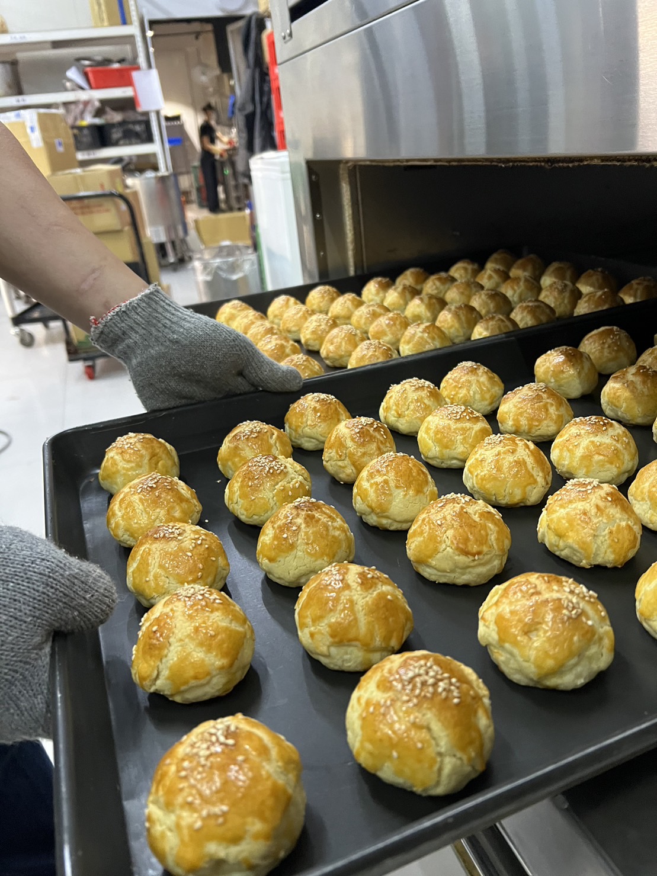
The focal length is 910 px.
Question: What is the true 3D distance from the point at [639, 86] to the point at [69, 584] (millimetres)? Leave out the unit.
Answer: 482

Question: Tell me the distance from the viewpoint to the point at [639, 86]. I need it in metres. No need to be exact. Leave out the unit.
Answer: 0.58

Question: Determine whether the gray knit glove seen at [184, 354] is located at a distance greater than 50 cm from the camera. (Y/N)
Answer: Y

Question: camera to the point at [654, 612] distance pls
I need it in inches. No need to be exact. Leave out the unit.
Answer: 23

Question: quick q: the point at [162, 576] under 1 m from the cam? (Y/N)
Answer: Y

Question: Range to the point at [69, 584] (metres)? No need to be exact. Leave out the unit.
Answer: 0.58

